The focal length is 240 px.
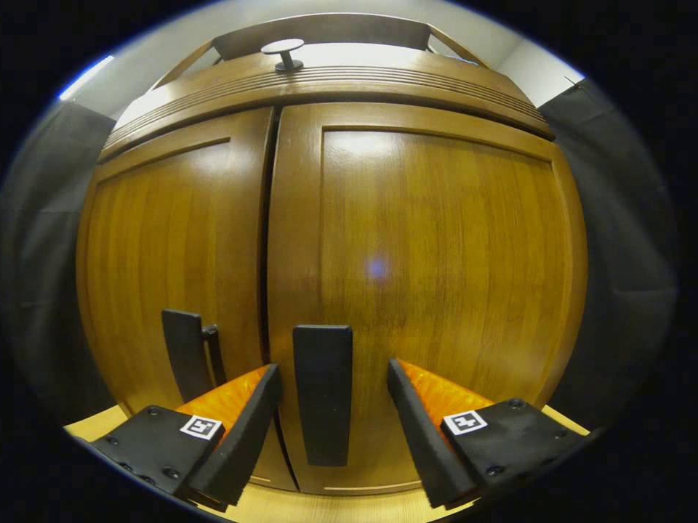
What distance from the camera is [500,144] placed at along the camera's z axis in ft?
0.444

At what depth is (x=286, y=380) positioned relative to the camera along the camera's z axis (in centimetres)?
13.0

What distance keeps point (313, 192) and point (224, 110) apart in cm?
12.8

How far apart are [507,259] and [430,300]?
0.067 m

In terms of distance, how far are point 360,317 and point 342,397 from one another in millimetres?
55

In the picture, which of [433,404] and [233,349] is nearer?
[433,404]

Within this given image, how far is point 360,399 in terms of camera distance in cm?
13.2

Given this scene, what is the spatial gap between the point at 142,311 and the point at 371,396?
0.199 metres

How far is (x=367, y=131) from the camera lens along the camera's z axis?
0.449 feet

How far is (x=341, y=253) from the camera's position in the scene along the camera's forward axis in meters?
0.134

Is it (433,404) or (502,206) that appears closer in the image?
(433,404)

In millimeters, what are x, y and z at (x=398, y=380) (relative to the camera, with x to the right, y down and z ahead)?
(29, 73, 109)

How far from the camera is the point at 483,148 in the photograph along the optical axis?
0.449 ft

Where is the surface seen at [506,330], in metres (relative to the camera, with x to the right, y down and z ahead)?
(0.115, 0.055, 0.133)

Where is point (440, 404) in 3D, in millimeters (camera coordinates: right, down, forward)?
(43, 72, 80)

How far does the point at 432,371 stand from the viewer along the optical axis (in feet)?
0.437

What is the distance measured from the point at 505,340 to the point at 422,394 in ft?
0.294

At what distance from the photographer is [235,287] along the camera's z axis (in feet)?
0.429

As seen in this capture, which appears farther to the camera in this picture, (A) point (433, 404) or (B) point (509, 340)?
(B) point (509, 340)

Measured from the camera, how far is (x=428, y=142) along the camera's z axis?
0.449 ft

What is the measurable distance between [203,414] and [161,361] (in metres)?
0.122
